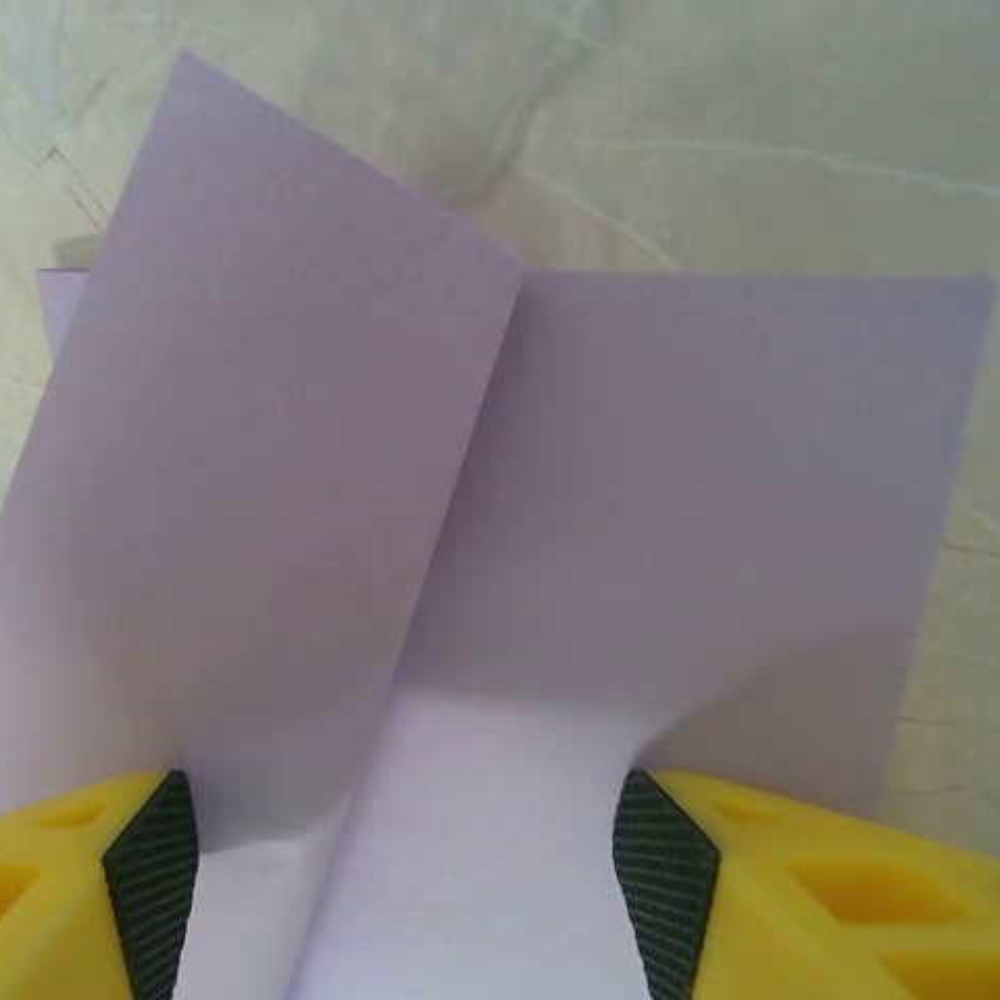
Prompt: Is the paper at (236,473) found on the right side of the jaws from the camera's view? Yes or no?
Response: no

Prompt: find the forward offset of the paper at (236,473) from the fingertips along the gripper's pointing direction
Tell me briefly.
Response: The paper at (236,473) is 0.5 inches ahead.

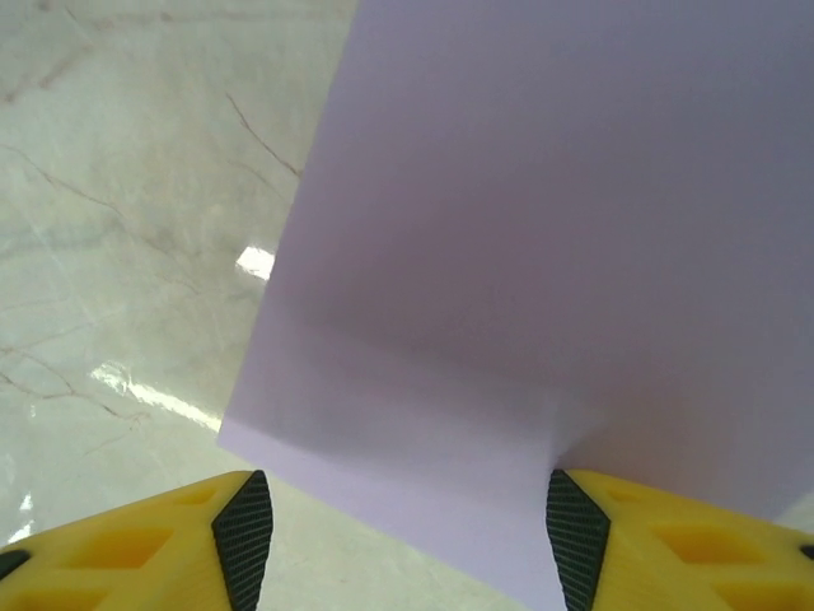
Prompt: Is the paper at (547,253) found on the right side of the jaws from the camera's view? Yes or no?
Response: yes

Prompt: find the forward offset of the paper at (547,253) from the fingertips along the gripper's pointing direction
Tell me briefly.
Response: The paper at (547,253) is 0.3 inches ahead.

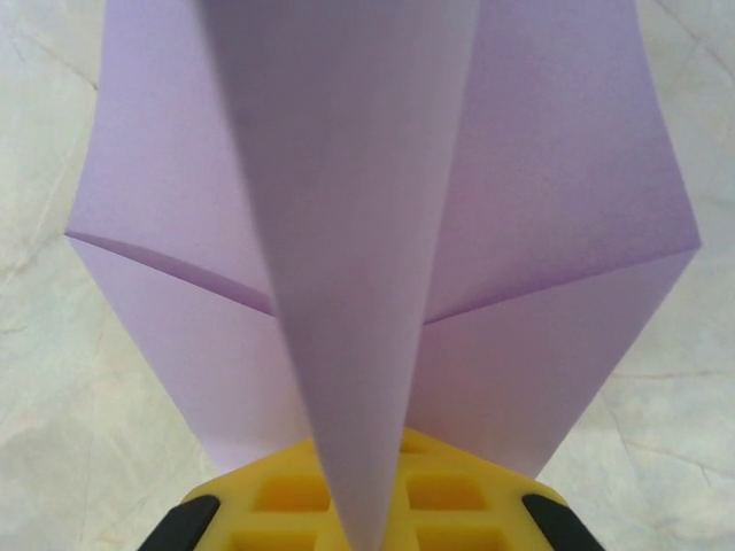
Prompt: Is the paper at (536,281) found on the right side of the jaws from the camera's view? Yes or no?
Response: yes

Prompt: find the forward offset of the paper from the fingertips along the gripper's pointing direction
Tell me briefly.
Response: The paper is 0.7 inches ahead.

